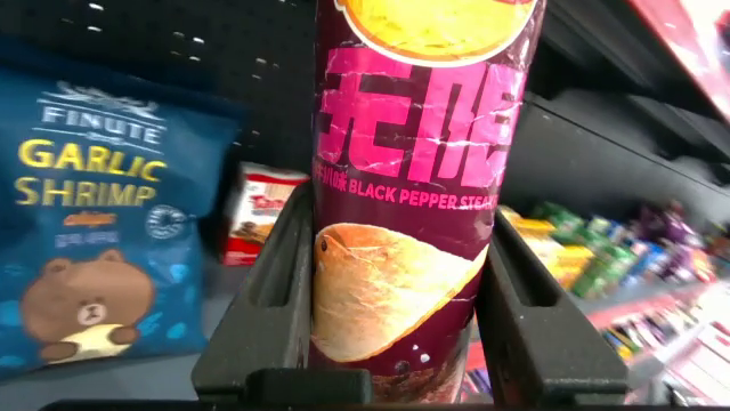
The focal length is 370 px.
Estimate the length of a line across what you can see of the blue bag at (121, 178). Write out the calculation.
Real span ≈ 22.5 cm
Edges: (121, 74), (121, 355)
Span in pixels = 355 − 74 = 281 px
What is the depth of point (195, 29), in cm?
38.9
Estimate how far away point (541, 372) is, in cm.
6.8
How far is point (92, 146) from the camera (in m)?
0.26
